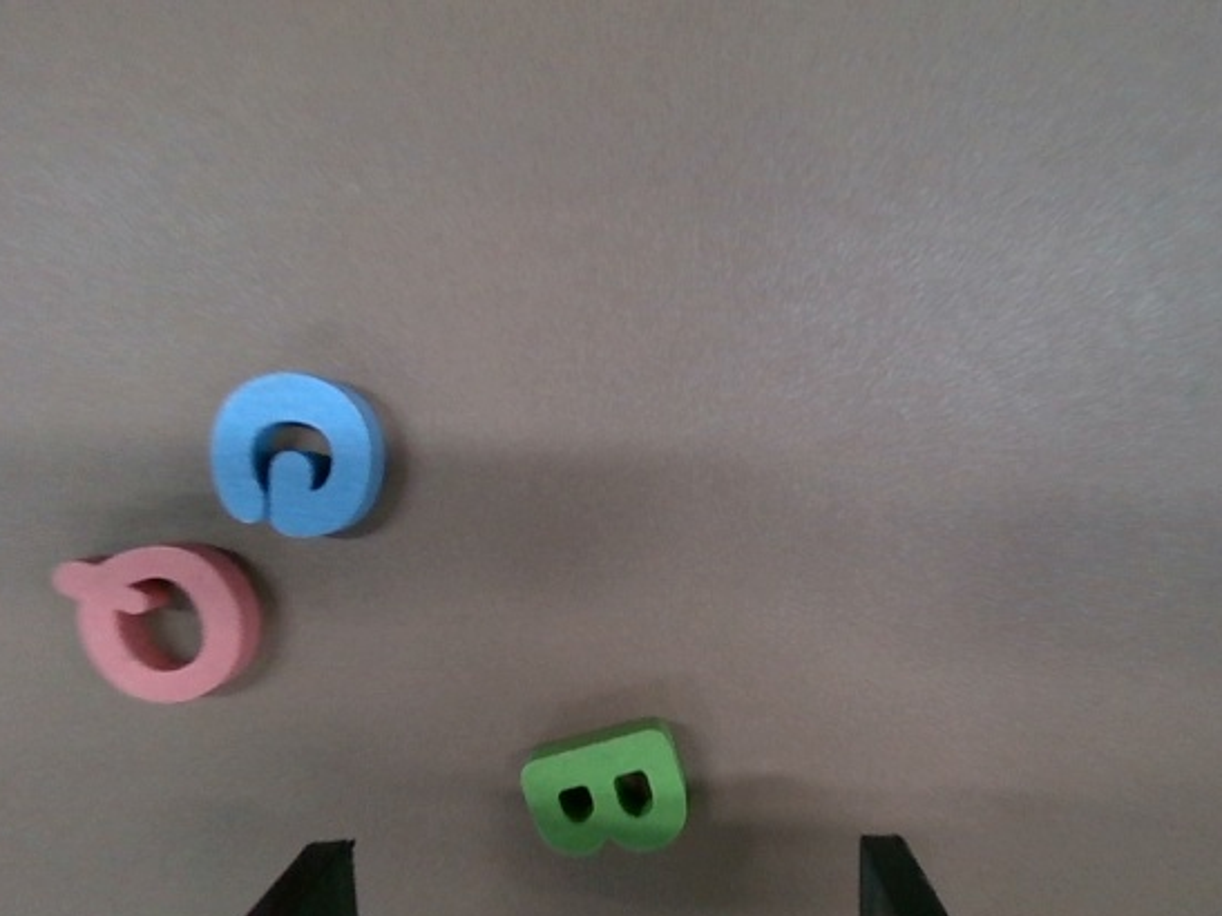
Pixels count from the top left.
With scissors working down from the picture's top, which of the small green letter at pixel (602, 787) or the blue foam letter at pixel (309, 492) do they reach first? The blue foam letter.
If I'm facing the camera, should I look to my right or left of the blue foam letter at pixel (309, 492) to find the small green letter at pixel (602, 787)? Left.
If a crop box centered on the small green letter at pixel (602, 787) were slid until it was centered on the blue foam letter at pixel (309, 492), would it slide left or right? Left.
